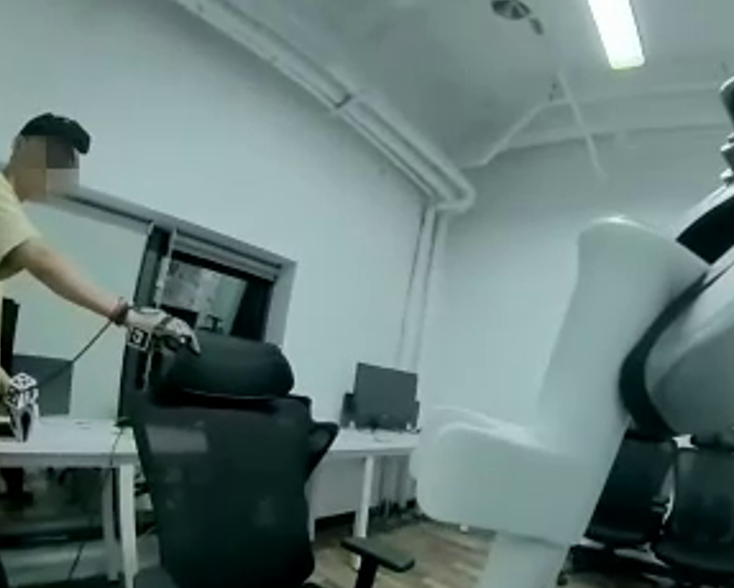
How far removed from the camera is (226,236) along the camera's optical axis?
8.138 feet

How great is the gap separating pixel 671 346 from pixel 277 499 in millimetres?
1255

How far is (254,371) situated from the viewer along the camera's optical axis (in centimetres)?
121.1

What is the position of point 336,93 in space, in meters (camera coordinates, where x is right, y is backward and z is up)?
(-0.253, -2.697, 1.335)

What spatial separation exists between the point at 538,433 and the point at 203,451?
1147 mm

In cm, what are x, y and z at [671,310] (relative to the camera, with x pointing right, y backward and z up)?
(6.6, -6.9, 0.0)

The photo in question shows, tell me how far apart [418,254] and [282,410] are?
2.620m

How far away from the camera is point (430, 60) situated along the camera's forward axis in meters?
3.027

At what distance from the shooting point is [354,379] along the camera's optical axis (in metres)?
2.823

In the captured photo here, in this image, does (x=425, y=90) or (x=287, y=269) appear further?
(x=425, y=90)

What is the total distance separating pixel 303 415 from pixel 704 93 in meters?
3.463

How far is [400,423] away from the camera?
3.049 m

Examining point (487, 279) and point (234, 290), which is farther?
point (487, 279)

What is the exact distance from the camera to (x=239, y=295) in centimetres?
275.6

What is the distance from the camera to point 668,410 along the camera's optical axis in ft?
0.201

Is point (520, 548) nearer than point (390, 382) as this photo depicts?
Yes

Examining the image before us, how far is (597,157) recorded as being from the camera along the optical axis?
273.3cm

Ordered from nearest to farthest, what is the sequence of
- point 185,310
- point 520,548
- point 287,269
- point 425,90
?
point 520,548 < point 185,310 < point 287,269 < point 425,90

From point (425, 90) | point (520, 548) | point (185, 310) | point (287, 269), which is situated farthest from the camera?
point (425, 90)

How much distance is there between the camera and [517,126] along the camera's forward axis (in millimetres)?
3145

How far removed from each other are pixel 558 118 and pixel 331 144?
1922 millimetres

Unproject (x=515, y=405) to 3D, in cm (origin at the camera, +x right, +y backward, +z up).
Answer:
(115.8, -284.2, -86.5)

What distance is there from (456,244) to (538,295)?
41.91 inches
